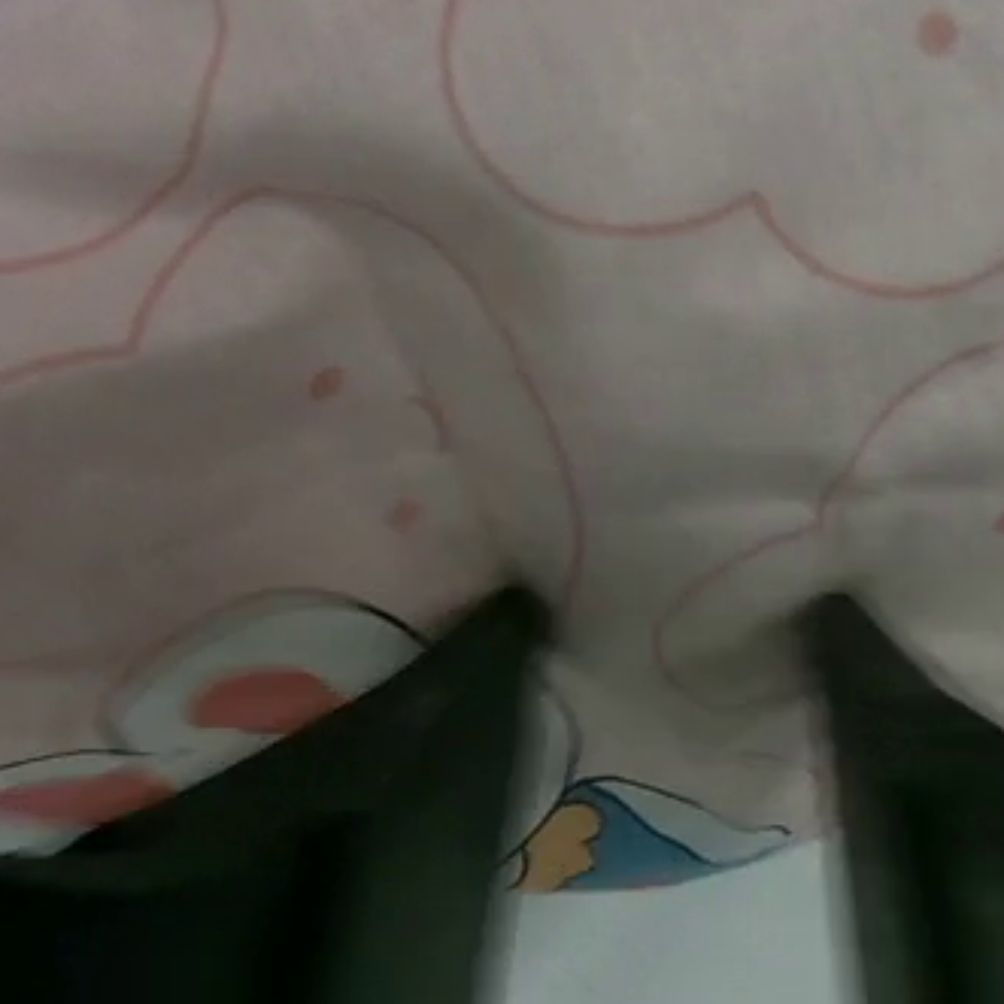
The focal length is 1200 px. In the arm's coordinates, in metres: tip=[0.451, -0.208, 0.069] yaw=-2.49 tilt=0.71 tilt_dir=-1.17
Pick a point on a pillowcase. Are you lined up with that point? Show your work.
Pillowcase: pixel (741, 201)
Spot straight below the gripper: (600, 605)
Offset right in the image ≈ 0.013 m
Offset up in the image ≈ 0.049 m
Image right, in the arm's axes = (cos(yaw), sin(yaw)) = (cos(-2.49), sin(-2.49)) = (-0.795, -0.606)
Image up, in the arm's axes = (-sin(yaw), cos(yaw)) = (0.606, -0.795)
Move = offset right × image right + offset up × image up = 0.013 × (-0.795, -0.606) + 0.049 × (0.606, -0.795) = (0.019, -0.047) m
Goal = tip + move = (0.451, -0.208) + (0.019, -0.047) = (0.470, -0.255) m
Distance to move = √(0.019² + (-0.047)²) = 0.051 m
Lined up (within 0.02 m)? 0.051 ≥ 0.02, so no
